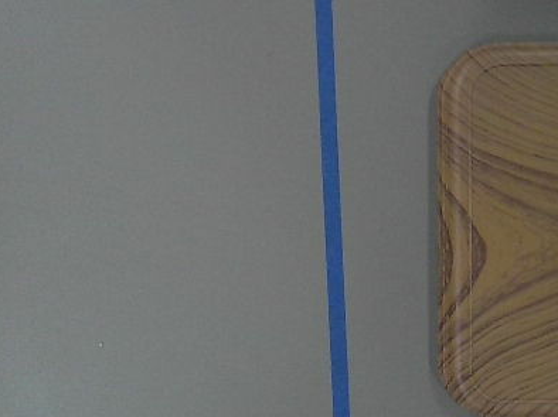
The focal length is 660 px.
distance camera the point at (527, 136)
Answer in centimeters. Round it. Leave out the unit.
38

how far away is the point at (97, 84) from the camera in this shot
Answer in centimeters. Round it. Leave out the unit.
39

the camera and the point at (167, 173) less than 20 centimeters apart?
No.

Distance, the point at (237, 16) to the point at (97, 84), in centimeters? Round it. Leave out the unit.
9

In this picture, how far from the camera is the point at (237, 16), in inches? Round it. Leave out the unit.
15

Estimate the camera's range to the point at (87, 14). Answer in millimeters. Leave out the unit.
383

